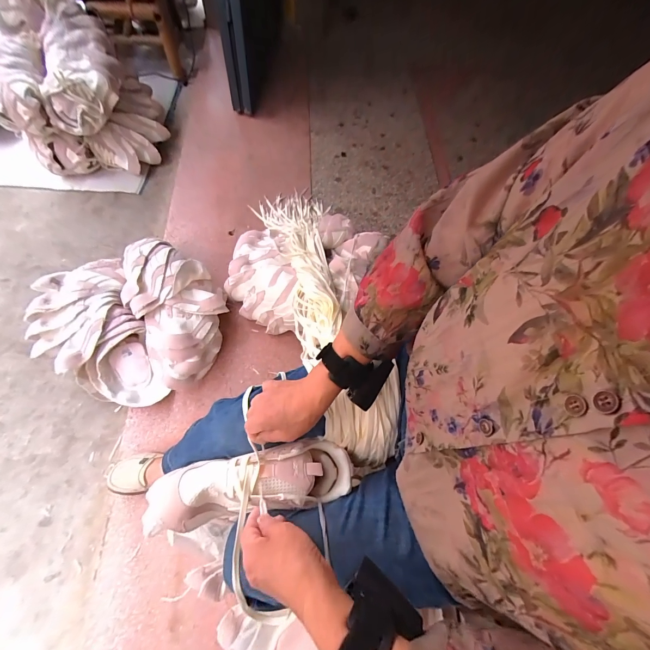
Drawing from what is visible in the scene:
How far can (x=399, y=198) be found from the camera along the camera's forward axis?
1.235 meters

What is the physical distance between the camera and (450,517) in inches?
10.20

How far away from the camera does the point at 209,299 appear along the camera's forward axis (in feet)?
2.740

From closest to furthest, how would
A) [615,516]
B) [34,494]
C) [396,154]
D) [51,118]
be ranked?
[615,516] < [34,494] < [51,118] < [396,154]

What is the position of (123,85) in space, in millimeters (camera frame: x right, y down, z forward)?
(-710, -847, 1069)

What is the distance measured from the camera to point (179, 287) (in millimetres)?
824

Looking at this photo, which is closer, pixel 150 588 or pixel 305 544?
pixel 305 544

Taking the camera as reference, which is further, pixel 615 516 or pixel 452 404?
pixel 452 404

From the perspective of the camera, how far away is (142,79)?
1.242 metres

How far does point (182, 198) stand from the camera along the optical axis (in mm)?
1092

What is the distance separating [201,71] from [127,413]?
1.559 m

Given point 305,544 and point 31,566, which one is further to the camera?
point 31,566

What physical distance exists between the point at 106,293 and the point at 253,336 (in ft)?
1.331

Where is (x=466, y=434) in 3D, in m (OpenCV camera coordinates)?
(0.110, 0.086, 0.236)

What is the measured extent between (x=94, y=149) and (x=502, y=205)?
1.384 meters

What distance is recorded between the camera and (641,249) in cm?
13.9

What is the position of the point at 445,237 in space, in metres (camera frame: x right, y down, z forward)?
(0.107, -0.079, 0.270)

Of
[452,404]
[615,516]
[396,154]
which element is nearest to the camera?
[615,516]

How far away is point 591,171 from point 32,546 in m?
1.149

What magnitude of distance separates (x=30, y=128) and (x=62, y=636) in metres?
1.347

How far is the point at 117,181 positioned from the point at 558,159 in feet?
4.606

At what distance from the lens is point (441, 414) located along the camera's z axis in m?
0.262

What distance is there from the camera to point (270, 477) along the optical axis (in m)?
0.386
